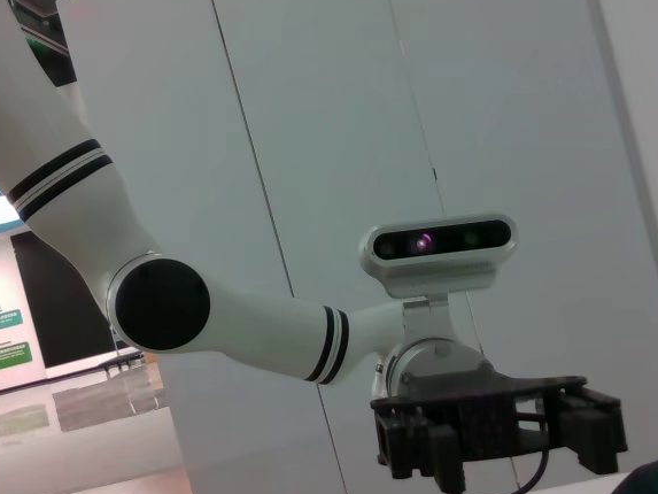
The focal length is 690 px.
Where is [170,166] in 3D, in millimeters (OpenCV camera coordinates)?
(-400, -205, 1757)

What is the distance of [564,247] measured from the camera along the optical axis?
1645mm

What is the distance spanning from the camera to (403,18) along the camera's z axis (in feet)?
5.470

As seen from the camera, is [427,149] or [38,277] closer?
[427,149]

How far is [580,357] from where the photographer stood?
5.396ft

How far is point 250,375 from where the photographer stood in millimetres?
1673

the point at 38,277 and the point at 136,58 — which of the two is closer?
the point at 136,58

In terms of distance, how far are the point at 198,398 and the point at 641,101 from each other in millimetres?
1234

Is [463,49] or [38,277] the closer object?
[463,49]

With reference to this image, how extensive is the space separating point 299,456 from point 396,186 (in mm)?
693

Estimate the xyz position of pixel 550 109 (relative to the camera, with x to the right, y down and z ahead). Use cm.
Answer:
(52.0, -32.2, 164.4)

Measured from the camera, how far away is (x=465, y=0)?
1644 millimetres

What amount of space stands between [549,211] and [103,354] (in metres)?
4.433

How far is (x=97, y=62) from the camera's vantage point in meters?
1.769

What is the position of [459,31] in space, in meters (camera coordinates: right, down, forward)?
(0.310, -0.510, 1.655)

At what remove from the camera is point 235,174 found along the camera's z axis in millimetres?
1737

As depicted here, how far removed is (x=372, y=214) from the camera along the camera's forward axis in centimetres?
169.9

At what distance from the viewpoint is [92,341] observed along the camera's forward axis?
17.687 feet

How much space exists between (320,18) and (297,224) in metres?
0.501

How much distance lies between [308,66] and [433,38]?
30.7cm

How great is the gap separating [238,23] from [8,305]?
4.311 m
